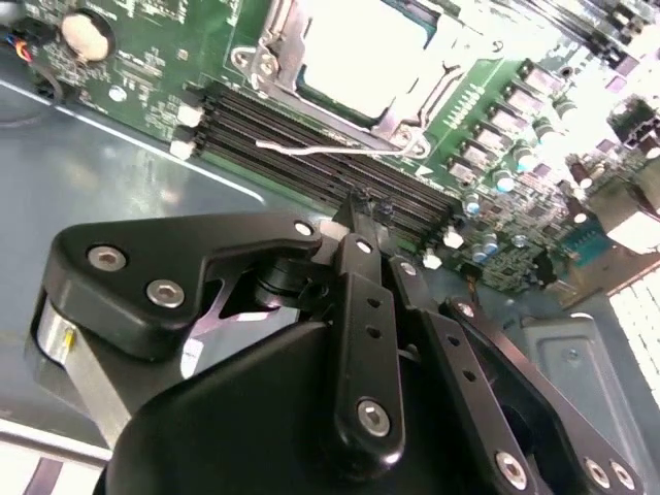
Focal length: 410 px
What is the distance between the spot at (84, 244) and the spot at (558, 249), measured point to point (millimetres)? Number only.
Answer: 240
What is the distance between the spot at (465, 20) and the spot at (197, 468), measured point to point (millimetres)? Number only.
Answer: 173
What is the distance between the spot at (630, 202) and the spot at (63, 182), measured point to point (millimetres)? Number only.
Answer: 256
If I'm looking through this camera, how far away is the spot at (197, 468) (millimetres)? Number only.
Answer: 52
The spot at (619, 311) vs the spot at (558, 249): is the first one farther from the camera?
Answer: nope
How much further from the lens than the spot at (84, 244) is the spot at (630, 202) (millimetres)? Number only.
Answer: 113
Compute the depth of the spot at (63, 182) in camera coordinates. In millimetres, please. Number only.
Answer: 180
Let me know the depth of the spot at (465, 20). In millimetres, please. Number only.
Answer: 159
